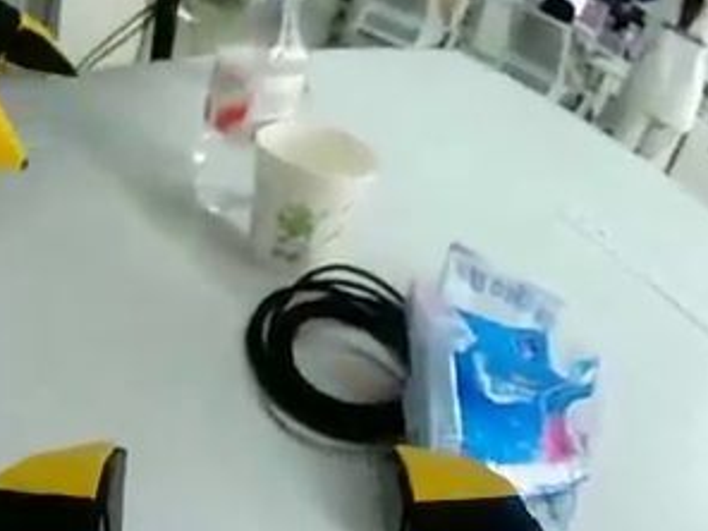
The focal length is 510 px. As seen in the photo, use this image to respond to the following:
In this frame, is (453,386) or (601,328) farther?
(601,328)

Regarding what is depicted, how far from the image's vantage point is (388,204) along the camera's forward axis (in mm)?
440

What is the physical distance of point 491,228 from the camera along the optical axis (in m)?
0.47

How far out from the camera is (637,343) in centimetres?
40.5

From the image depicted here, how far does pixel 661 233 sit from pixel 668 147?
7.513 feet

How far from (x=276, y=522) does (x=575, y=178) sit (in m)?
0.65

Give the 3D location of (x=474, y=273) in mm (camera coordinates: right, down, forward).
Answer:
(82, 7, 334)

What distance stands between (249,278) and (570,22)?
8.639 ft

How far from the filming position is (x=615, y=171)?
31.89 inches

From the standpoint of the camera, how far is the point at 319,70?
26.71 inches

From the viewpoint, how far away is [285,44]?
28.0 centimetres

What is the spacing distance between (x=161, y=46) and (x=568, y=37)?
7.722ft

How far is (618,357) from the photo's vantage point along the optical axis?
378mm

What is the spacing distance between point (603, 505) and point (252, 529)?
210mm

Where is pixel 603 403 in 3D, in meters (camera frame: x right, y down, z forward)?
(0.186, 0.102, 0.329)

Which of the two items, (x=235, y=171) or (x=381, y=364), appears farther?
(x=235, y=171)

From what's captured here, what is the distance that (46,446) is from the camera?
7.10 inches

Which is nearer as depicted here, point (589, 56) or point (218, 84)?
point (218, 84)

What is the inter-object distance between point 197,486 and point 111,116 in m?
0.35

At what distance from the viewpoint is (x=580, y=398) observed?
25.9cm

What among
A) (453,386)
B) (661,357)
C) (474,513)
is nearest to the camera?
(474,513)

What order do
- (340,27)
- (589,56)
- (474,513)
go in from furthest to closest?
(340,27)
(589,56)
(474,513)

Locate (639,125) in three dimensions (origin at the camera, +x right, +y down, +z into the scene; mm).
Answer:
(1617, -695, 2399)
